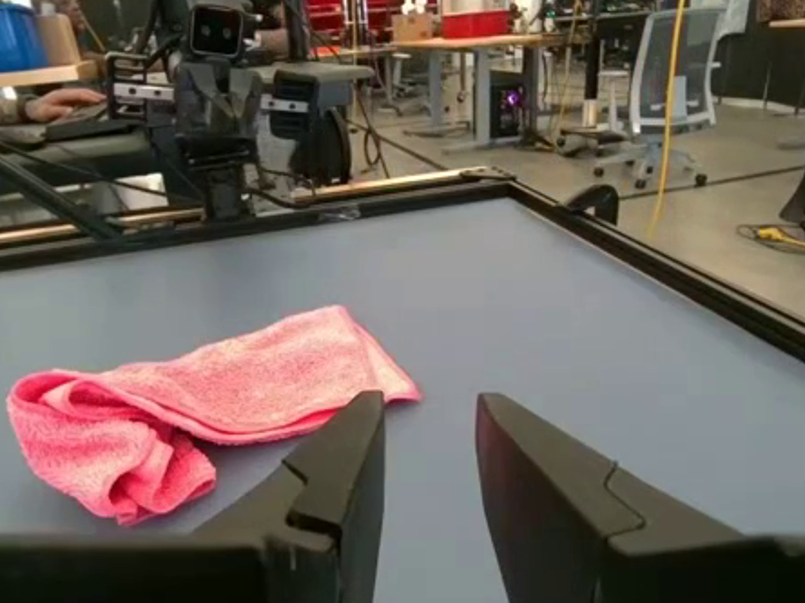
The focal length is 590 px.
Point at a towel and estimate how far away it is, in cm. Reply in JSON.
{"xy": [256, 388], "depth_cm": 38.8}
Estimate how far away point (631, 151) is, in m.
4.006
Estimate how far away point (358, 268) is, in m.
0.603
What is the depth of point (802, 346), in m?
0.397
